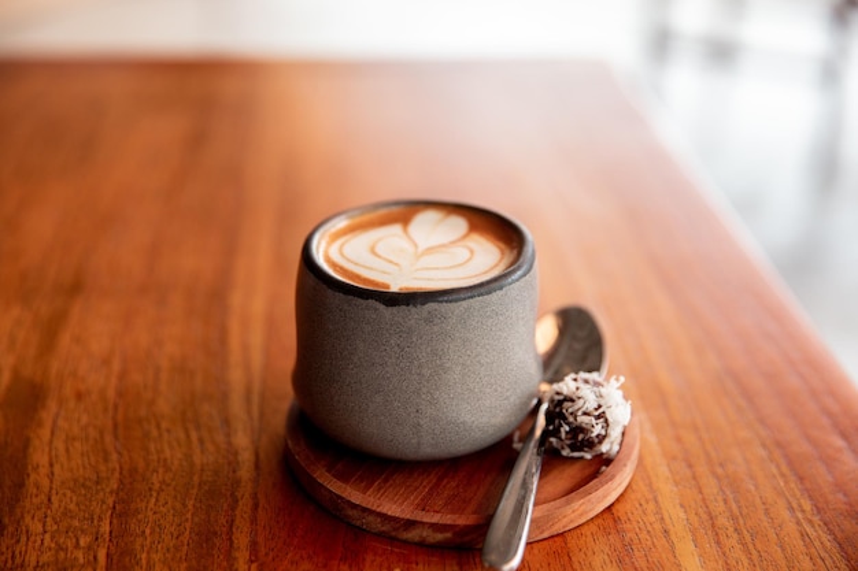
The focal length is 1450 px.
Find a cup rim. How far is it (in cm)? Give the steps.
Location: (420, 295)
Edge pixels: (302, 256), (535, 259)
Size in pixels = √((535 - 302)² + (259 - 256)²) = 233 px
Physical size ≈ 7.8 cm
Distance from the camera = focal length · physical size / size in pixels = 1450 · 7.8 / 233 = 48.5 cm
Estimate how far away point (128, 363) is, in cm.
60.3
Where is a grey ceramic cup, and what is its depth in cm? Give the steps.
Location: (415, 358)
Edge pixels: (298, 355), (539, 360)
Size in pixels = √((539 - 298)² + (360 - 355)²) = 241 px
Physical size ≈ 8.2 cm
Distance from the camera = focal length · physical size / size in pixels = 1450 · 8.2 / 241 = 49.3 cm
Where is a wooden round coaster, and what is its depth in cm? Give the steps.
Location: (451, 488)
Edge pixels: (298, 479), (618, 493)
Size in pixels = √((618 - 298)² + (493 - 479)²) = 320 px
Physical size ≈ 11.0 cm
Distance from the camera = focal length · physical size / size in pixels = 1450 · 11.0 / 320 = 49.8 cm
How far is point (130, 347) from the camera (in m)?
0.62
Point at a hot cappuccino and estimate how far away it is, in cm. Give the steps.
Location: (418, 247)
Edge pixels: (314, 252), (520, 244)
Size in pixels = √((520 - 314)² + (252 - 244)²) = 206 px
Physical size ≈ 7.5 cm
Distance from the camera = focal length · physical size / size in pixels = 1450 · 7.5 / 206 = 52.8 cm
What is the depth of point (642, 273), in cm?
68.7
